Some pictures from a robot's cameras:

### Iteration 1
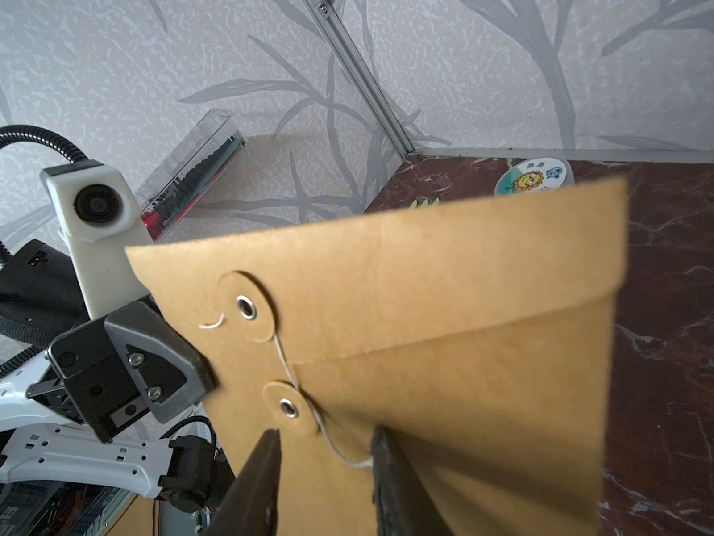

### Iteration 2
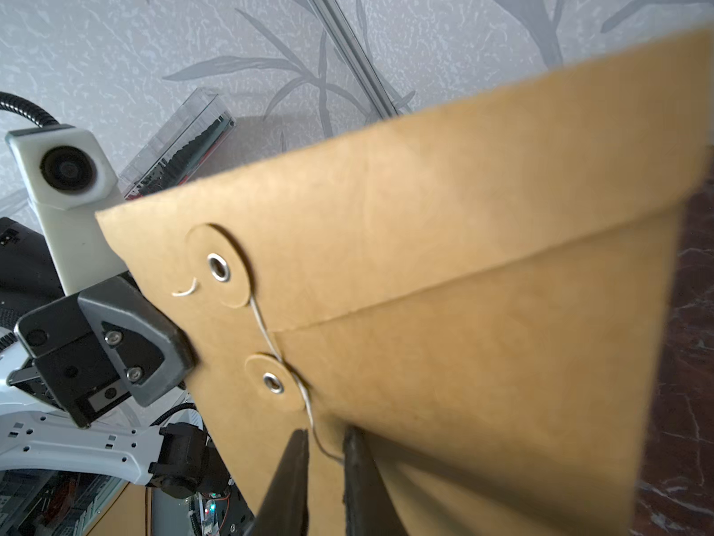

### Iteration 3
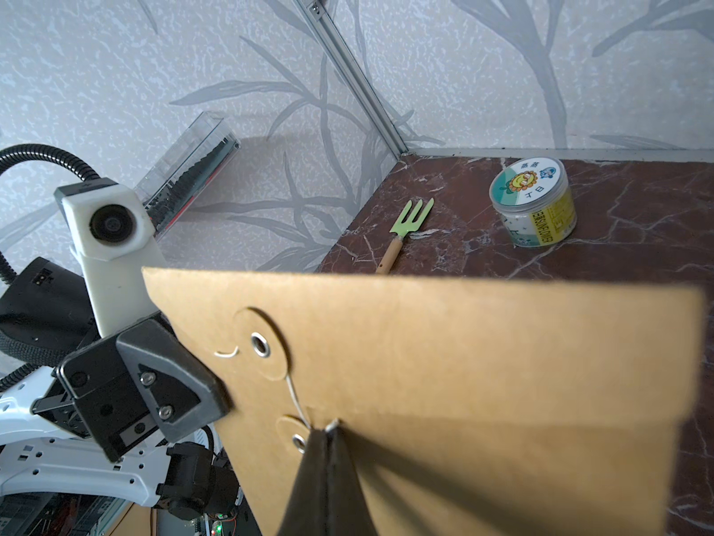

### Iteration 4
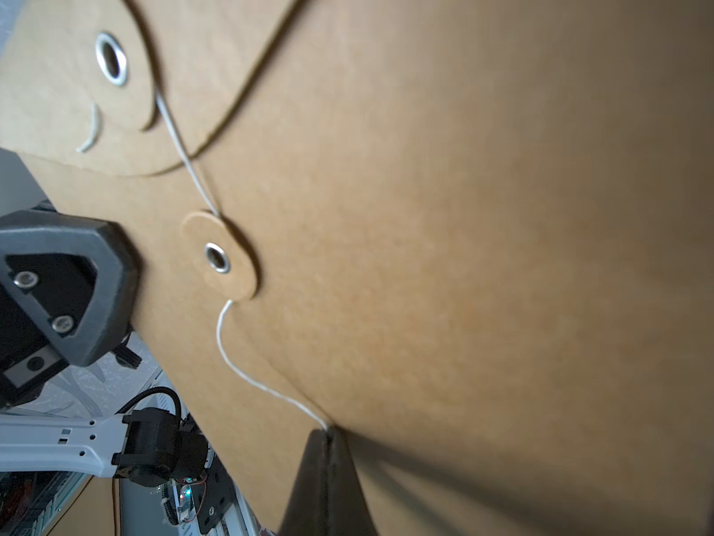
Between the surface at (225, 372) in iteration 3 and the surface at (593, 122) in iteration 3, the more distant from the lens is the surface at (593, 122) in iteration 3.
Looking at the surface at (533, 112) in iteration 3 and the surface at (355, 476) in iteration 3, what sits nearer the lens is the surface at (355, 476) in iteration 3.
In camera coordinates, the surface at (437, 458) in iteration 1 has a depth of 8.0 centimeters.
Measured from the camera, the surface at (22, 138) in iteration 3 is 45.2 centimeters away.
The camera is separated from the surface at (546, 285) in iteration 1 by 5.3 centimeters.
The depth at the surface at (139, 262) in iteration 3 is 16.6 centimeters.
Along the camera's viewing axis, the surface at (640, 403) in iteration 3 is 4.6 centimeters out.
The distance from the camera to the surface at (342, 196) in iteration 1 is 81.2 centimeters.
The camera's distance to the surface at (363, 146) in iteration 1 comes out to 79.8 centimeters.
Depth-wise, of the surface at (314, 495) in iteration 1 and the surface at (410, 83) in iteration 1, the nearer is the surface at (314, 495) in iteration 1.
